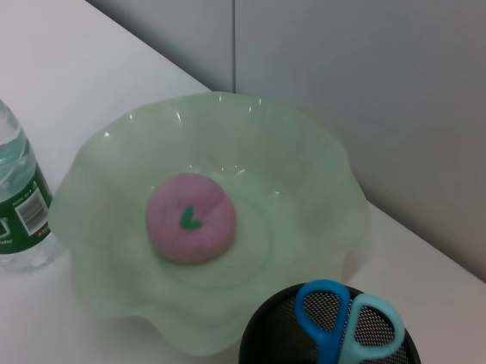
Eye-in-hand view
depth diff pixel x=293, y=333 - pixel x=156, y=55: -27.6 cm
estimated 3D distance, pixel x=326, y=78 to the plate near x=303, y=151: 5.9 cm
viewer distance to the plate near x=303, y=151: 40.9 cm
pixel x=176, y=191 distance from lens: 36.9 cm
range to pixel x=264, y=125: 42.4 cm
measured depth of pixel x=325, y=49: 38.6 cm
